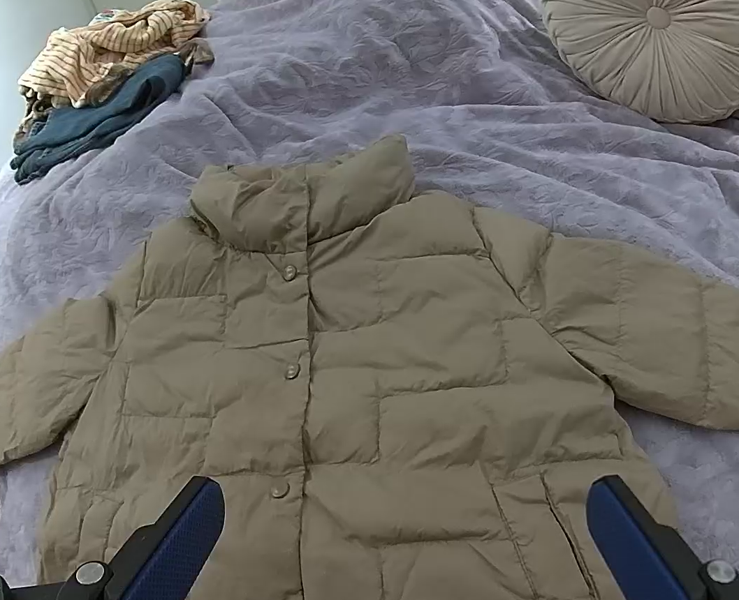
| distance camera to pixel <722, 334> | 30.5 cm |
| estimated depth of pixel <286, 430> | 31.8 cm |
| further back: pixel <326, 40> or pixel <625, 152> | pixel <326, 40> |
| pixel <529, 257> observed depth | 37.0 cm |
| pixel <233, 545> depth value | 25.7 cm |
